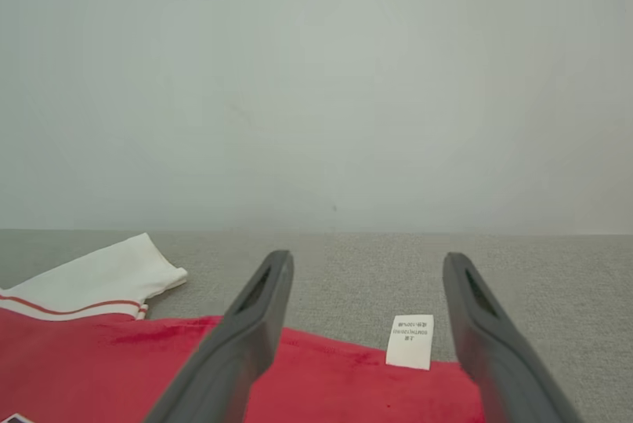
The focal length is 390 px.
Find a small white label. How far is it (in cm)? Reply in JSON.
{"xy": [410, 338], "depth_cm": 24.9}
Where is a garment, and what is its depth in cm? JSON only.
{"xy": [20, 383], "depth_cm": 23.1}
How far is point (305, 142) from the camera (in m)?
0.61
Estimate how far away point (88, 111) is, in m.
0.63
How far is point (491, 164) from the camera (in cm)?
59.4
